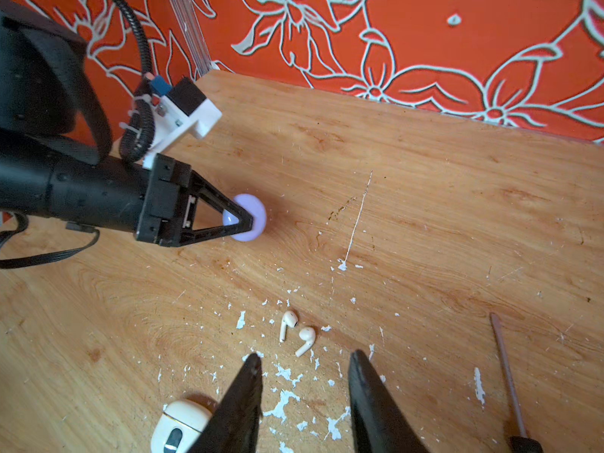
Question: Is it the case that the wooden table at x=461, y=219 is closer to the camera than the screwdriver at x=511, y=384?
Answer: No.

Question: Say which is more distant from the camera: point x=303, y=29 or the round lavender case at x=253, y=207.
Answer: point x=303, y=29

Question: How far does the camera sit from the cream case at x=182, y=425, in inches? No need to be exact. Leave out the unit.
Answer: 9

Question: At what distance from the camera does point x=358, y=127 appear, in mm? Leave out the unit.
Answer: 492

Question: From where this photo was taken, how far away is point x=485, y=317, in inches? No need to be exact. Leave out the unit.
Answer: 11

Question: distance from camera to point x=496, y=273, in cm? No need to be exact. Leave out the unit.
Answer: 31

